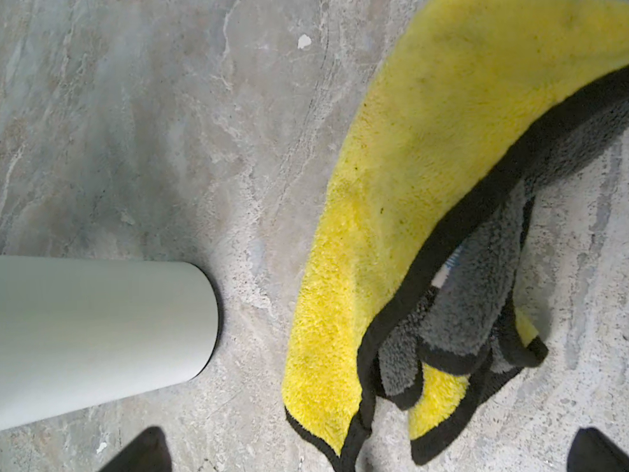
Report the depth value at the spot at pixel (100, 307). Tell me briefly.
Roughly 20.4 cm from the viewpoint.
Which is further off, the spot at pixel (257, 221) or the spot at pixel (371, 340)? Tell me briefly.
The spot at pixel (257, 221), by depth.
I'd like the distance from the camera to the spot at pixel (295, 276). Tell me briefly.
23.2 cm, roughly.
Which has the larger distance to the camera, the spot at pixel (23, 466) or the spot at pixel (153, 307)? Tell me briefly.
The spot at pixel (23, 466) is the farther one.
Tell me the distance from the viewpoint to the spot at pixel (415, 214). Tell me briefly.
The depth is 13.7 cm.
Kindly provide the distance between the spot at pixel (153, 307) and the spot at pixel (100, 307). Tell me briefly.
Estimated: 2.6 cm.
